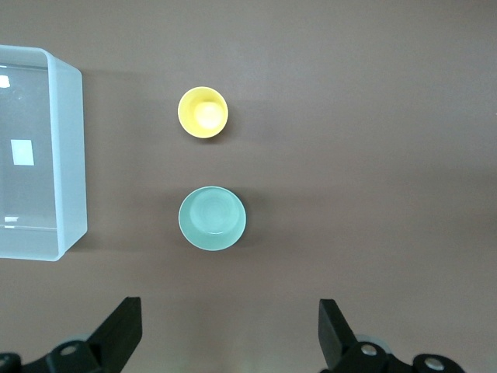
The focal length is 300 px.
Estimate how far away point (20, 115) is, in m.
0.534
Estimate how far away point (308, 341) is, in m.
0.653
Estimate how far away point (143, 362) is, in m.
0.655
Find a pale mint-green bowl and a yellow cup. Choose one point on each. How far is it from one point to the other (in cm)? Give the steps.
Pale mint-green bowl: pixel (212, 218), depth: about 58.7 cm
Yellow cup: pixel (203, 113), depth: about 54.0 cm
Gap across the image: about 19.3 cm
Depth gap = 58.7 - 54.0 = 4.7 cm
Distance = sqrt(gap across the image^2 + depth gap^2) = sqrt(19.3^2 + 4.7^2) = 19.9 cm
